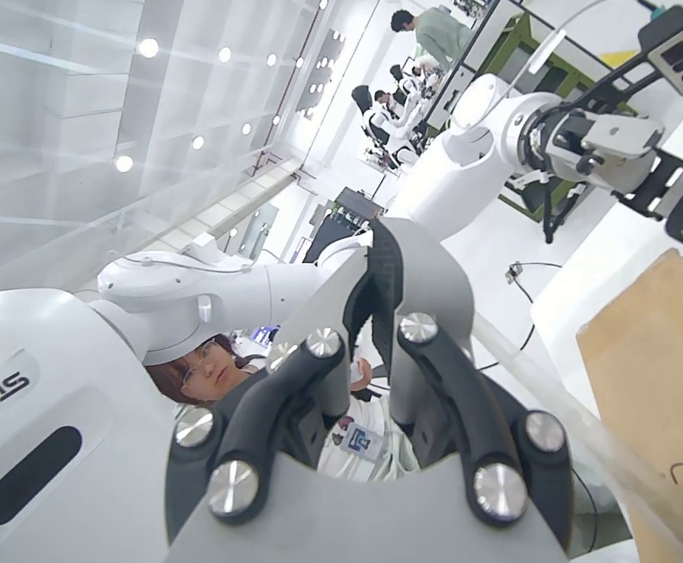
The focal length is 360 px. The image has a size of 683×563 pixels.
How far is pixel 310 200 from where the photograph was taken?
6533 mm

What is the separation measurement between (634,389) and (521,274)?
1784 mm

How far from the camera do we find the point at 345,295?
0.102 meters

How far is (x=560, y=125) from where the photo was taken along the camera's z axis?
0.801 feet

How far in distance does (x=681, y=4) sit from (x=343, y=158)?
5439 mm

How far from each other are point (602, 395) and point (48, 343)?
0.431 m

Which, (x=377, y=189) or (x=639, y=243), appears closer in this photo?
(x=639, y=243)

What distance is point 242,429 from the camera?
0.069m

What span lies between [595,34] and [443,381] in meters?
3.244

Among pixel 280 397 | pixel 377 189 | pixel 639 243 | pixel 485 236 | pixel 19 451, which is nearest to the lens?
pixel 280 397

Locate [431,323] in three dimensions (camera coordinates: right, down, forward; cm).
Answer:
(2.0, 1.0, 8.3)

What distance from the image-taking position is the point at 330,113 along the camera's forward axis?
6.248 meters

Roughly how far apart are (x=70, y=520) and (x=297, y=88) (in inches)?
282.10

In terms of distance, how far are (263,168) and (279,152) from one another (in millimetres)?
452

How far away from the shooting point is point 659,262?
24.7cm

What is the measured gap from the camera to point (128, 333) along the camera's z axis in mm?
407

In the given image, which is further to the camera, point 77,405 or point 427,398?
point 77,405

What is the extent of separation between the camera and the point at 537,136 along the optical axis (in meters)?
0.276

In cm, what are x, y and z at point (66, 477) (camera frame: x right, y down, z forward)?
(-19.0, 13.5, 25.7)

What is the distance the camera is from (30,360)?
0.266m

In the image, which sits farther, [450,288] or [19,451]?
[19,451]

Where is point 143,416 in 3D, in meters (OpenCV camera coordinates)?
(-0.168, 0.113, 0.317)

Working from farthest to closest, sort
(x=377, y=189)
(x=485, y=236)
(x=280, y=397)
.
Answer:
(x=377, y=189) → (x=485, y=236) → (x=280, y=397)
